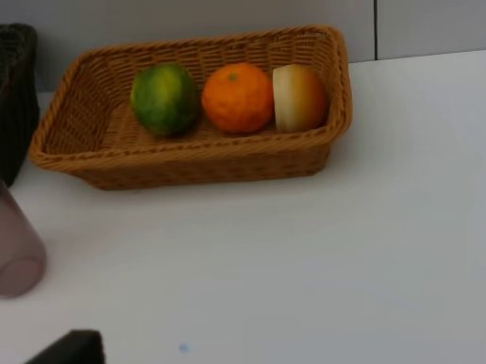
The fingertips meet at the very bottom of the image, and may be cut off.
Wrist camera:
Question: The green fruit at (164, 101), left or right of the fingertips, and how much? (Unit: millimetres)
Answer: Close to 121 millimetres to the left.

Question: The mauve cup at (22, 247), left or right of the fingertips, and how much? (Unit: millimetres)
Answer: Close to 205 millimetres to the left.

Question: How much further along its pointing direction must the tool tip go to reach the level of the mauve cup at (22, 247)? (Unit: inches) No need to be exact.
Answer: Roughly 11 inches ahead of the tips.

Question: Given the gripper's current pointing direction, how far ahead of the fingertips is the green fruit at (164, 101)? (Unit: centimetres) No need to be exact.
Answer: The green fruit at (164, 101): 40 centimetres.

